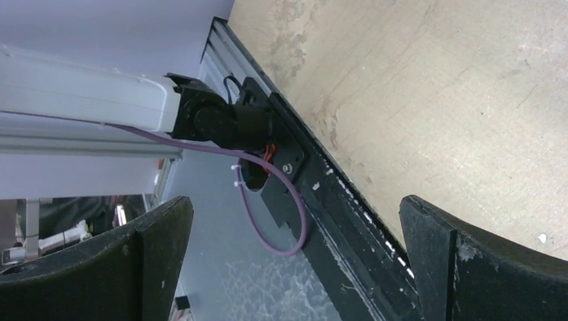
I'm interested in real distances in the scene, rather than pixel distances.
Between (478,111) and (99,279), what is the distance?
0.283 metres

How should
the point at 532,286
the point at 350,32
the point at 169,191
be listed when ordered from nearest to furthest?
the point at 532,286 → the point at 350,32 → the point at 169,191

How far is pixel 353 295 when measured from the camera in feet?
1.212

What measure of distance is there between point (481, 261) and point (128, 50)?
0.690 meters

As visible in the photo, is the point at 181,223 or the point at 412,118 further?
the point at 412,118

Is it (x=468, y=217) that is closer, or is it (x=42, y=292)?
(x=42, y=292)

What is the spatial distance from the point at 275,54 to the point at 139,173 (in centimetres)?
64.0

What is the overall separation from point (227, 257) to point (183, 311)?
9.77 inches

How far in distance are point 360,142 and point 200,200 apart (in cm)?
43.0

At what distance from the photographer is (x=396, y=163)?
0.337 m

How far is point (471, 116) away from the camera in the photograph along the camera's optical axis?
277 mm

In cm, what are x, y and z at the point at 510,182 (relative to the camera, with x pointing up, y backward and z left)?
(-1.7, -25.2, -16.8)

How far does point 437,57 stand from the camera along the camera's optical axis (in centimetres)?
30.3

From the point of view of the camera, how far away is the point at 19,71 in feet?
1.055

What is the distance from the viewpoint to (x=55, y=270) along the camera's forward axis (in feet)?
0.243

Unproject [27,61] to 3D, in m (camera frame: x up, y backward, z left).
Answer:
(0.089, -0.324, 0.231)

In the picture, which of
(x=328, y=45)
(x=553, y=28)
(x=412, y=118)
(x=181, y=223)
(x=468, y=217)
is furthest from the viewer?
(x=328, y=45)

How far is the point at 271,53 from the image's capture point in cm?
52.4

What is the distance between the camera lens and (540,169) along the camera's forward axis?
0.236 metres

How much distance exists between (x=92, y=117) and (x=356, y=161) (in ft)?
0.920

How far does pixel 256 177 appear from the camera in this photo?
1.722 feet

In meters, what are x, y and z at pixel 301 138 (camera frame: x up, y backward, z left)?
(0.029, -0.454, -0.022)
